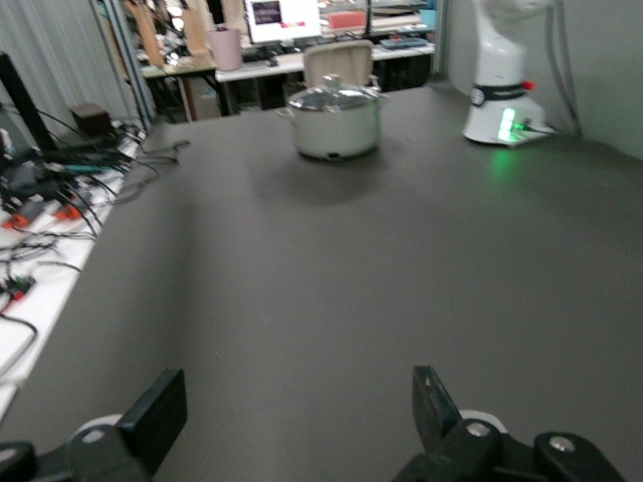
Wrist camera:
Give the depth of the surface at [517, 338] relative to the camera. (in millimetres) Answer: 484 mm, roughly.
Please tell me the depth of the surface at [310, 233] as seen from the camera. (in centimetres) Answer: The surface at [310, 233] sits about 73.5 cm away.
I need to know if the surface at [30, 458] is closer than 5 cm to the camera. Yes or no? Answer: No
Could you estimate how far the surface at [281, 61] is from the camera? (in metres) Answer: Estimated at 2.636 m.
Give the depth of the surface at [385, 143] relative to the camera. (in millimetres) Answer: It's roughly 1111 mm from the lens.
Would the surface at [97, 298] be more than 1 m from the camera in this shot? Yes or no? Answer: No
